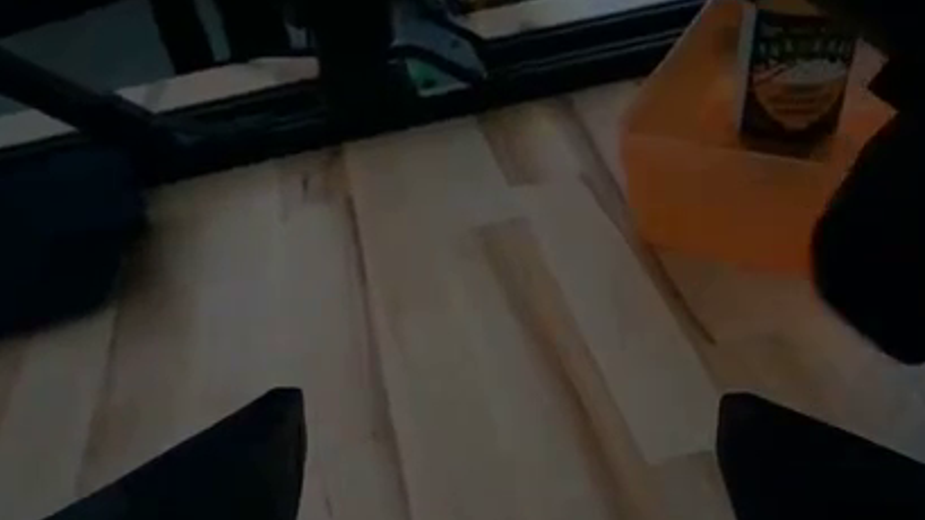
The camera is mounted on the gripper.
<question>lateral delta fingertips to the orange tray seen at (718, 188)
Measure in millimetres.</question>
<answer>right by 111</answer>
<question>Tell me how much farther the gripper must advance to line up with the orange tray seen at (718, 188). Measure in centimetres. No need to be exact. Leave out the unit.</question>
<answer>24</answer>
